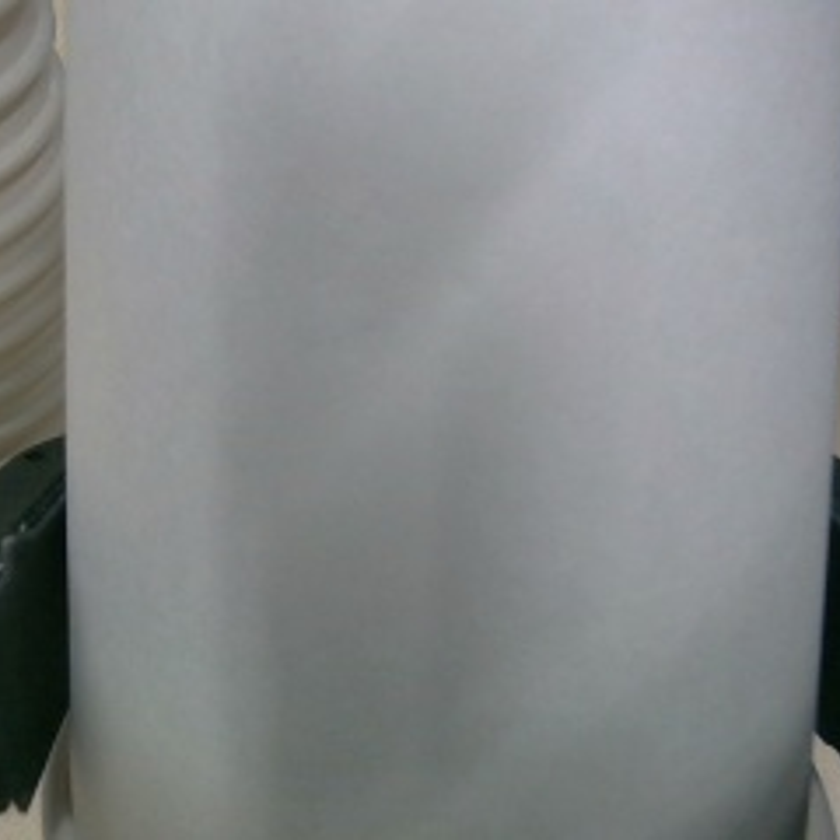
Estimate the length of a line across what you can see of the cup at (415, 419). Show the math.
Actual size ≈ 6.5 cm
Edges: (71, 416), (834, 423)
Apparent size = √((834 − 71)² + (423 − 416)²) = 763 px
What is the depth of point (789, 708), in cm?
6.4
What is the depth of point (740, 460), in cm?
5.7
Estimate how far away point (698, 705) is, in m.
0.060
